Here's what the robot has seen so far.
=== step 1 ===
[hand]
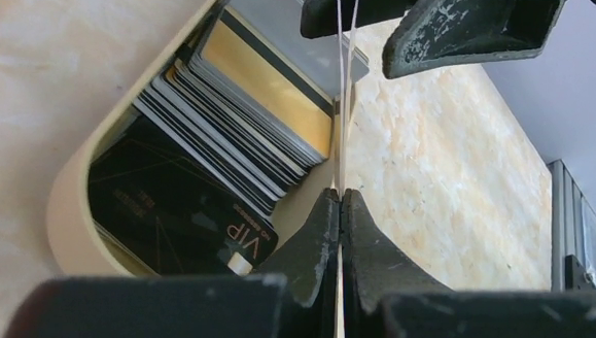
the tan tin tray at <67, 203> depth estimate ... 14.8 cm
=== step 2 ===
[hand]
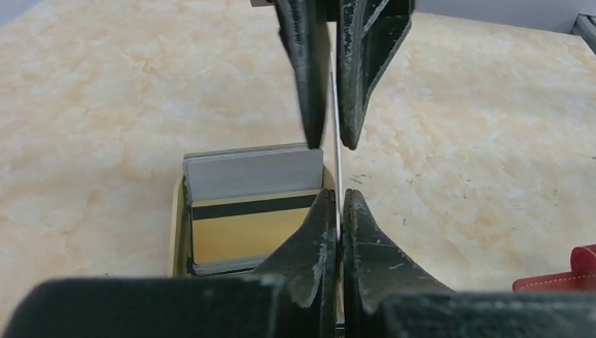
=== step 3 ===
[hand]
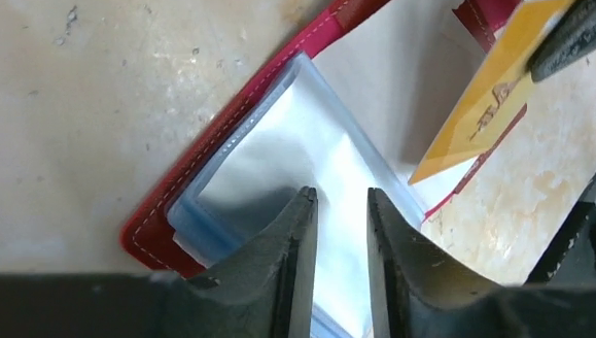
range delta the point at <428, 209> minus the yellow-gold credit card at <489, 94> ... 4.8 cm
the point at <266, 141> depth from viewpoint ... 14.7 cm
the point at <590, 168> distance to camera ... 32.1 cm
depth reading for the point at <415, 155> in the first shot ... 38.0 cm
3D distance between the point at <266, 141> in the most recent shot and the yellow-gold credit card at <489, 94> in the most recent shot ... 8.0 cm
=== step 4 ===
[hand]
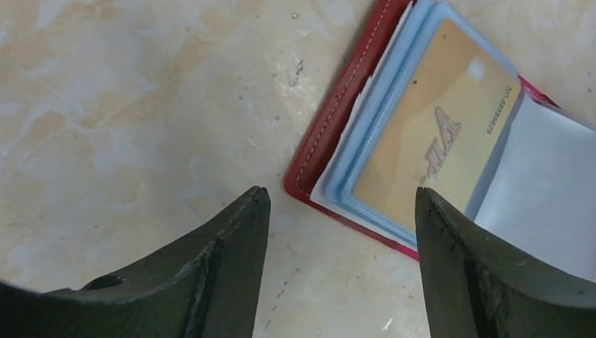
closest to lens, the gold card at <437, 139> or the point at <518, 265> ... The point at <518, 265>
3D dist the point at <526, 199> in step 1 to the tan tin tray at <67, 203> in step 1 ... 52.2 cm
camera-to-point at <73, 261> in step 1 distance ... 15.5 cm
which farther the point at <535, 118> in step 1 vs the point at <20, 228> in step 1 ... The point at <535, 118> in step 1
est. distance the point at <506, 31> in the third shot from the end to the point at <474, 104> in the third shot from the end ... 20.9 cm
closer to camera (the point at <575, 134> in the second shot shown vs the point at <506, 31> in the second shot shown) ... The point at <575, 134> in the second shot shown
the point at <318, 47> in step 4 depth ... 17.3 cm
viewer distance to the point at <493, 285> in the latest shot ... 7.3 cm
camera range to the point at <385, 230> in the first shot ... 31.2 cm
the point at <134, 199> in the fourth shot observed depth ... 15.5 cm
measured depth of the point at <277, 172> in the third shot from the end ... 29.2 cm
